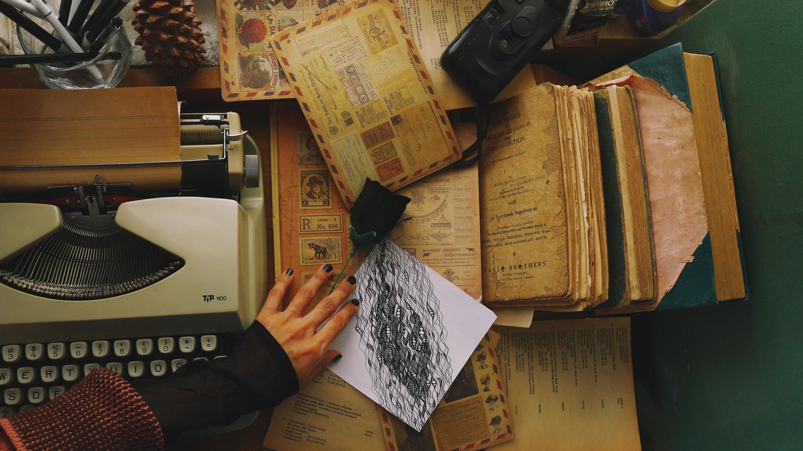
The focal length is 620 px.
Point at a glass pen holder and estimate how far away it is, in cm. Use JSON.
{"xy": [80, 68], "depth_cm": 50.8}
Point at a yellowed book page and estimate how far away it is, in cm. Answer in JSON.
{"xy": [522, 200], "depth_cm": 57.2}
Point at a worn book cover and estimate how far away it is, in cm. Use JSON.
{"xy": [685, 181], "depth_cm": 55.2}
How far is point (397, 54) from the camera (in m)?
0.58
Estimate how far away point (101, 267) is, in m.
0.50
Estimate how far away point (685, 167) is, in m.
0.55
